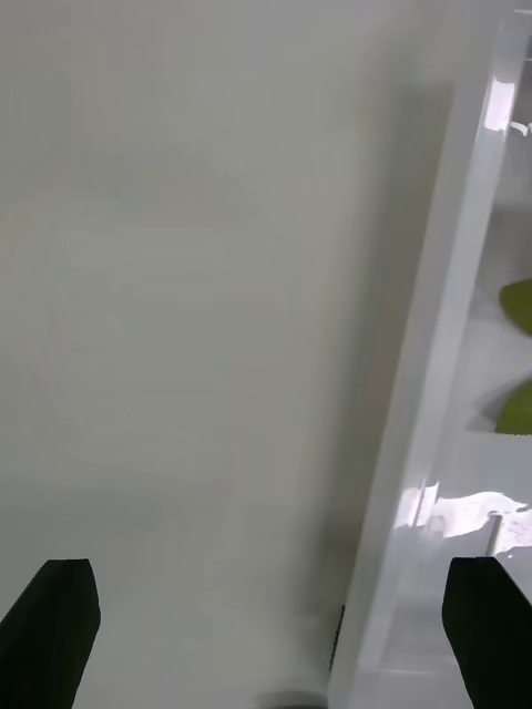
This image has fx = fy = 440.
1. How far into the scene is the spot at pixel x=334, y=308, counting from the camera? Use a full sentence.
The spot at pixel x=334, y=308 appears at a camera distance of 21 cm.
2. Can you tell how far the spot at pixel x=205, y=589 is from the camera? Use a full sentence.
From where the picture was taken, the spot at pixel x=205, y=589 is about 25 cm away.
3. The spot at pixel x=175, y=300 and the spot at pixel x=427, y=633: which is further from the camera? Use a full sentence.
Checking the spot at pixel x=175, y=300 against the spot at pixel x=427, y=633, the farther from the camera turns out to be the spot at pixel x=427, y=633.
4. Quick check: how far is the spot at pixel x=334, y=308 from the spot at pixel x=205, y=589? Use a full sentence.
The vector from the spot at pixel x=334, y=308 to the spot at pixel x=205, y=589 has a length of 17 cm.
5. Find which of the spot at pixel x=149, y=275 and the spot at pixel x=255, y=595 lies farther from the camera. Use a full sentence.
Of the spot at pixel x=149, y=275 and the spot at pixel x=255, y=595, the one farther from the camera is the spot at pixel x=255, y=595.
6. How far away does the spot at pixel x=114, y=413 sit from the point where this was shot? Use a full sentence.
Measured from the camera, the spot at pixel x=114, y=413 is 22 cm away.
